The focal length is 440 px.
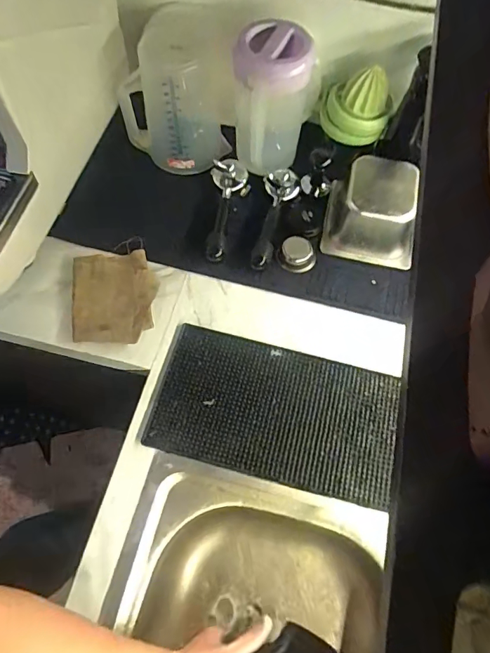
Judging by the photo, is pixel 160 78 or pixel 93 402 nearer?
pixel 160 78

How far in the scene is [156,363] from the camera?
67.8 cm

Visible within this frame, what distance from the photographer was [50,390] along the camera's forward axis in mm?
1415

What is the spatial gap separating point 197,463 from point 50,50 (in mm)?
628

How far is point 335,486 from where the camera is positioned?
2.007 ft

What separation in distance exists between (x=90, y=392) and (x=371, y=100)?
1.155m

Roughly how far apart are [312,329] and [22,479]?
1060mm

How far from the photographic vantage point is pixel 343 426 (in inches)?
25.58

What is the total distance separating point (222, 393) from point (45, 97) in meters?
0.590

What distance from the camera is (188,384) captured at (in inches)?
26.26

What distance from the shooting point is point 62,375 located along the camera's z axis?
141.5cm

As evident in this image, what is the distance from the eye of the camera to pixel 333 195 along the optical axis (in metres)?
0.807

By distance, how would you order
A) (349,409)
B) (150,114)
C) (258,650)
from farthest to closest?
(150,114), (349,409), (258,650)

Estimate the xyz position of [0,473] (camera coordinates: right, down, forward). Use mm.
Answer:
(-721, 433, 1292)

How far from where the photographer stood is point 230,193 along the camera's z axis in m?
0.799

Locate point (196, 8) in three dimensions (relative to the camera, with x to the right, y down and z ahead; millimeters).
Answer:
(-82, -531, 733)

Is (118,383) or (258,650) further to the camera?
(118,383)

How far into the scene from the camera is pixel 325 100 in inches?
31.38

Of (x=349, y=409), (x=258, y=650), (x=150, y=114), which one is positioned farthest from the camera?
(x=150, y=114)

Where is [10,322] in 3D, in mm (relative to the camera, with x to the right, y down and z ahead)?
(-369, -6, 691)

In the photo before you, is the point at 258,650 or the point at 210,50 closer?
the point at 258,650

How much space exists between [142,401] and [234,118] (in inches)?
22.41

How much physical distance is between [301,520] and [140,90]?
72.1 cm
